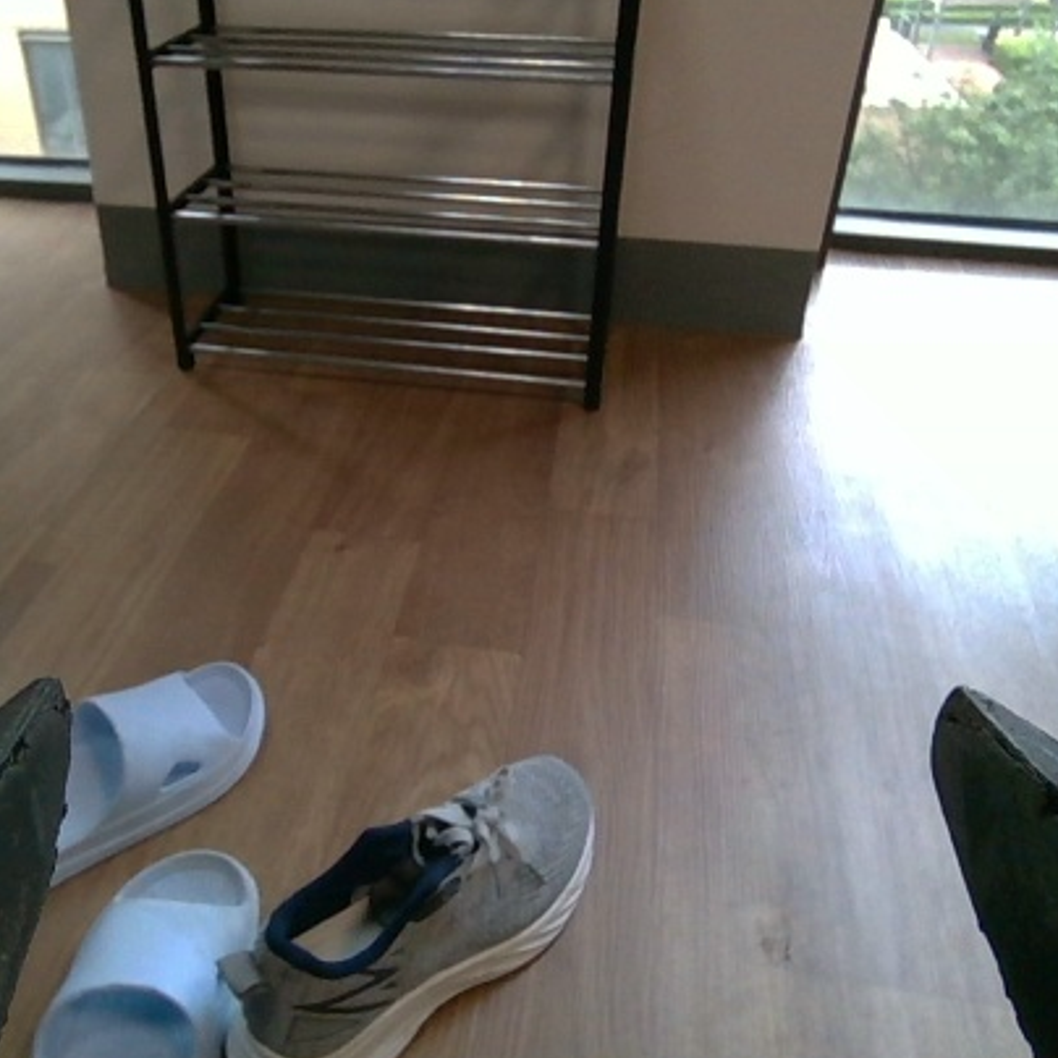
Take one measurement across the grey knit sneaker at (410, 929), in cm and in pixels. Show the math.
Real span ≈ 9.4 cm
Edge pixels: (349, 850), (458, 991)
Span in pixels = √((458 − 349)² + (991 − 850)²) = 178 px
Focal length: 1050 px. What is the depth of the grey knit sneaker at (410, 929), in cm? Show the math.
Distance from the camera = focal length × real span / span in pixels = 1050 × 9.4 / 178 = 55.4 cm
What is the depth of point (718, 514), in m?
0.99
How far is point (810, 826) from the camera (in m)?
0.69
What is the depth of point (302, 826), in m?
0.70
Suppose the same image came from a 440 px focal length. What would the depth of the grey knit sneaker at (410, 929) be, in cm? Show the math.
Distance from the camera = focal length × real span / span in pixels = 440 × 9.4 / 178 = 23.2 cm
